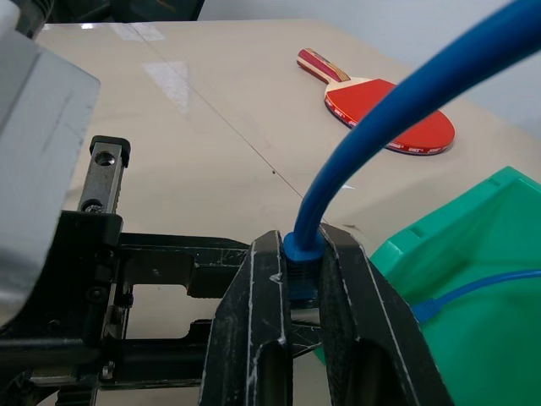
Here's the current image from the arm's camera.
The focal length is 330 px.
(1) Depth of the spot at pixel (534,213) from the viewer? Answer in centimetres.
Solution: 20.8
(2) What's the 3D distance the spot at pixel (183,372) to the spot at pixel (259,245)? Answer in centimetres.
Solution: 5.6
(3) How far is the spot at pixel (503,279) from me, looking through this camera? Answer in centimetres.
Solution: 21.5
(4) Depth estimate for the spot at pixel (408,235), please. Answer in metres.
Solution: 0.152
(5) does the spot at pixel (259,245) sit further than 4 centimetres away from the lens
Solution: Yes.
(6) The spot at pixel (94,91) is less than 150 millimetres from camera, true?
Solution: Yes.
